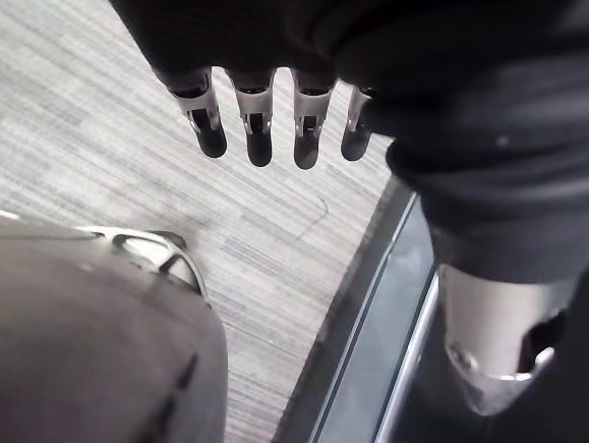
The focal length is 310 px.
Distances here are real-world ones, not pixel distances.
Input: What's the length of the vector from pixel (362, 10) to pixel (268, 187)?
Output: about 22.1 inches
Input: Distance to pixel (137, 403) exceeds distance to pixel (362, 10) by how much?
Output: about 2.7 inches
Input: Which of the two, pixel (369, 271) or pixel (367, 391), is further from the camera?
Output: pixel (369, 271)
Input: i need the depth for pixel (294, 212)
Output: about 24.4 inches
